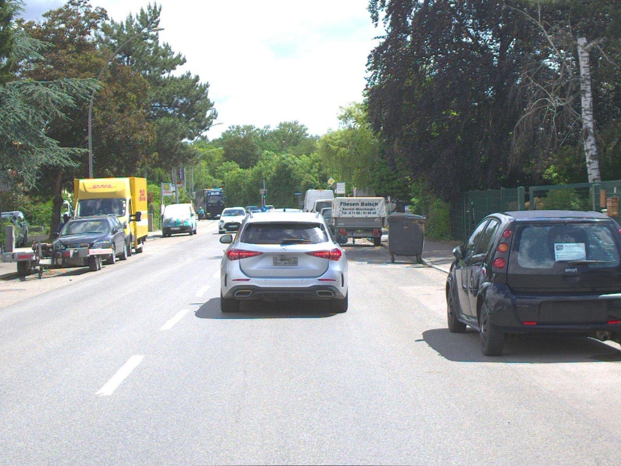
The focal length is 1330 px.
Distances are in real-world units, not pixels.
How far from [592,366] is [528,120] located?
29.1 m

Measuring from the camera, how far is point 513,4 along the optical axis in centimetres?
3936

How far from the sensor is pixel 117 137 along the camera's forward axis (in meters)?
64.6

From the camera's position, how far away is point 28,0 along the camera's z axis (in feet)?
116

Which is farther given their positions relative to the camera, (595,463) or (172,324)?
(172,324)

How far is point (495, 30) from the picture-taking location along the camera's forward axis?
41399 mm

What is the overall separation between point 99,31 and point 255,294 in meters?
50.7

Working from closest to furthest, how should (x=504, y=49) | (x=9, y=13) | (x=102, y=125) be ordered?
1. (x=9, y=13)
2. (x=504, y=49)
3. (x=102, y=125)

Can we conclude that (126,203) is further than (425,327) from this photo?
Yes

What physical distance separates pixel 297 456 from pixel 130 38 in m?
67.9

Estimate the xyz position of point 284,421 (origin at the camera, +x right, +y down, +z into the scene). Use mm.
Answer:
(-185, 1318, 9374)

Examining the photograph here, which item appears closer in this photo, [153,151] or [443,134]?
[443,134]

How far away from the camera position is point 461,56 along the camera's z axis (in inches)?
1570

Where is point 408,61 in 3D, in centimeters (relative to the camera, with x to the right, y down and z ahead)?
(312, -540, 4221)

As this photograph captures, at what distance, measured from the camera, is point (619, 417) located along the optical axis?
9694 mm

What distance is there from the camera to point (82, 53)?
66552 millimetres

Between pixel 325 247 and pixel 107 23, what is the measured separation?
51320mm

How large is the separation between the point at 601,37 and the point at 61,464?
33423 millimetres

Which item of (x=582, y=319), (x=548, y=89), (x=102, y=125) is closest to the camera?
(x=582, y=319)

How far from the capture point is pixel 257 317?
59.9ft

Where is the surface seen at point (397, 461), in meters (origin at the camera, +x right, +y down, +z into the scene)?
(0.52, 1.36, 7.96)

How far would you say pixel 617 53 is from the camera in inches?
1521

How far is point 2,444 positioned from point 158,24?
67195 mm
